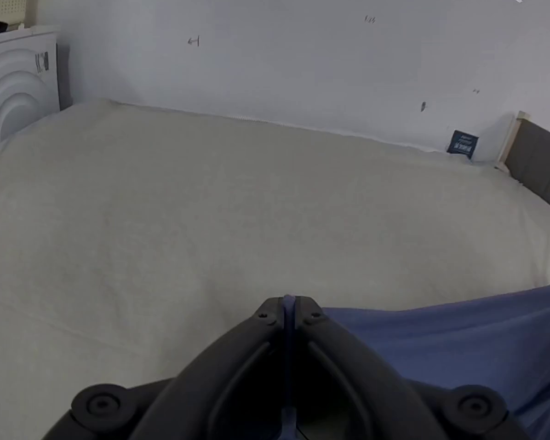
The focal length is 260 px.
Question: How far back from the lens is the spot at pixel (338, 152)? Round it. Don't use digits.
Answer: Seventy-five centimetres

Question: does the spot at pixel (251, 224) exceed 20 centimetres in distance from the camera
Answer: Yep

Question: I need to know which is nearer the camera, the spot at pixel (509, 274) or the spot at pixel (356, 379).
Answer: The spot at pixel (356, 379)

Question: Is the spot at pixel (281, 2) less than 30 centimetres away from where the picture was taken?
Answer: Nope

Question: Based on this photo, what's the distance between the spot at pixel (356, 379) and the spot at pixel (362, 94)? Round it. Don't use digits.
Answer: One hundred seven centimetres

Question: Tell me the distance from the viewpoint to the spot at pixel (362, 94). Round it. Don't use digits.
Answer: Ninety-two centimetres

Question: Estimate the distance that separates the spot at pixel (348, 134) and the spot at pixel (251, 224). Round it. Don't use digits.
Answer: Seventy-five centimetres

